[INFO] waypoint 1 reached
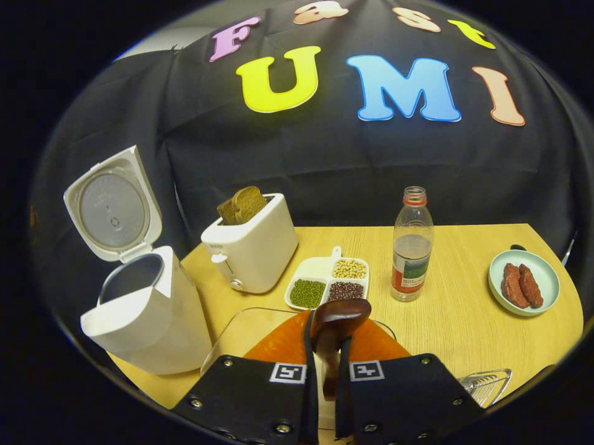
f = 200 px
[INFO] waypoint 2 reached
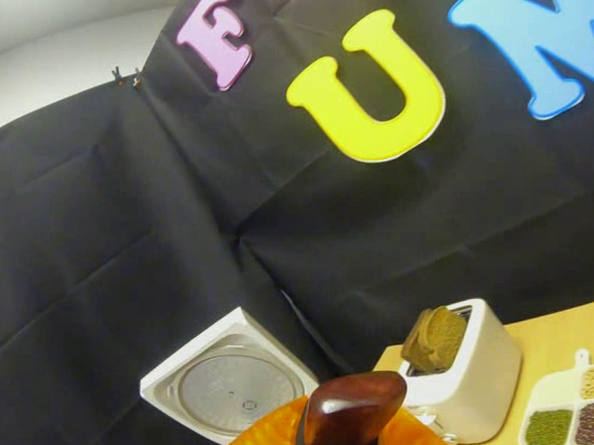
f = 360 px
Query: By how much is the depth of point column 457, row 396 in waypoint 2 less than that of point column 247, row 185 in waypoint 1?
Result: 37.7 centimeters
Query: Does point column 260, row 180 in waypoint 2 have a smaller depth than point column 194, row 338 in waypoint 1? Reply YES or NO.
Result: NO
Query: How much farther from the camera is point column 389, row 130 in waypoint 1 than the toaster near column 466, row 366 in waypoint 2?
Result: 11.4 centimeters
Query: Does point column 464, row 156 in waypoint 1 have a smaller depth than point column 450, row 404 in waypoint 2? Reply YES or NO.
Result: NO
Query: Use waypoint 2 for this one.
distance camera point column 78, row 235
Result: ~100.4 centimeters
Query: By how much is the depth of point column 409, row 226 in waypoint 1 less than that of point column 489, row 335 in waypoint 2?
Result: 19.5 centimeters
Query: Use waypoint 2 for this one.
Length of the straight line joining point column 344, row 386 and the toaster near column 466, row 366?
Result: ~37.6 centimeters
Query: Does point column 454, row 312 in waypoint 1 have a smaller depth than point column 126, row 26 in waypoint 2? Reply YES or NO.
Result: YES
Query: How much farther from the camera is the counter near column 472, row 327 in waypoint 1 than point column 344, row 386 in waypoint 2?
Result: 8.7 centimeters
